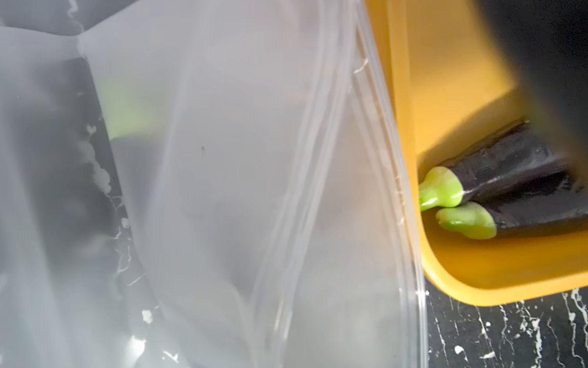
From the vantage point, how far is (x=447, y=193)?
7.78 inches

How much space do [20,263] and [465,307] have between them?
0.29 m

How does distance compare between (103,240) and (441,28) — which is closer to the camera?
(103,240)

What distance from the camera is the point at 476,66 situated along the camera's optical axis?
0.767ft

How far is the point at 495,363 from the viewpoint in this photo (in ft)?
0.82

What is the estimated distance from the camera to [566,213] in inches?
8.39

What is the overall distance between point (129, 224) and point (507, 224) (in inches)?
9.07

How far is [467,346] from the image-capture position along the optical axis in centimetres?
24.1

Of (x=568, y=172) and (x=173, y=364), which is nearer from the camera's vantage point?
(x=173, y=364)

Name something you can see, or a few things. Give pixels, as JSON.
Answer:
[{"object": "frosted zip-top bag", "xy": [223, 184]}]

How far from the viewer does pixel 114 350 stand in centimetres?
16.1

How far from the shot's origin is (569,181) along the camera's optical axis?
0.22 meters

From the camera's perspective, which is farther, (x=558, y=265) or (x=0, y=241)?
(x=558, y=265)

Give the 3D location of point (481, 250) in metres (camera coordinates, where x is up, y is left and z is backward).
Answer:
(-0.041, -0.118, -0.204)

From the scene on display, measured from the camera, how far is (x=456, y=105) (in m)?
0.23

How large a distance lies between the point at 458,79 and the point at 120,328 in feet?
0.86

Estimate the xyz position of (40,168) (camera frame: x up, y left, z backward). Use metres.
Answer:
(0.008, 0.131, -0.152)

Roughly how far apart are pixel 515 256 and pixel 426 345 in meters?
0.08
